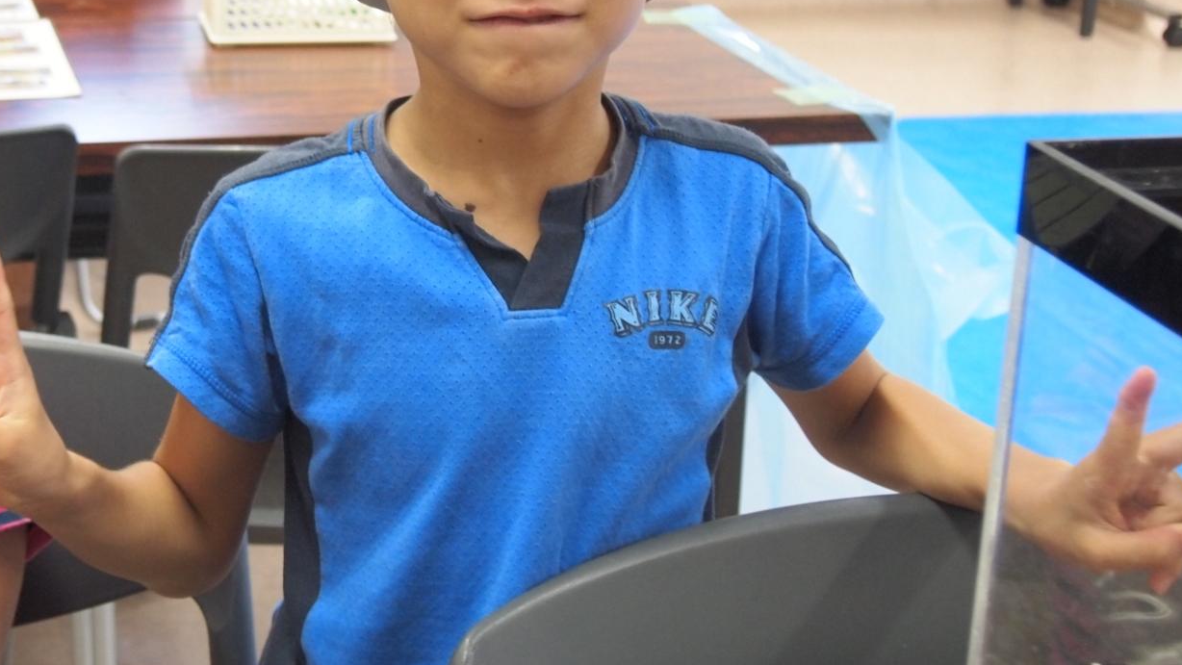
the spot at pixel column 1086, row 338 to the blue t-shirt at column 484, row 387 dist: 0.41 m
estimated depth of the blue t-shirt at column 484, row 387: 1.43 m
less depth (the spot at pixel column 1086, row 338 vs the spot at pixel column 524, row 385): the spot at pixel column 1086, row 338
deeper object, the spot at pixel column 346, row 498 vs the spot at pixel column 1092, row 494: the spot at pixel column 346, row 498
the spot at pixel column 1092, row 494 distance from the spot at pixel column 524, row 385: 0.39 m
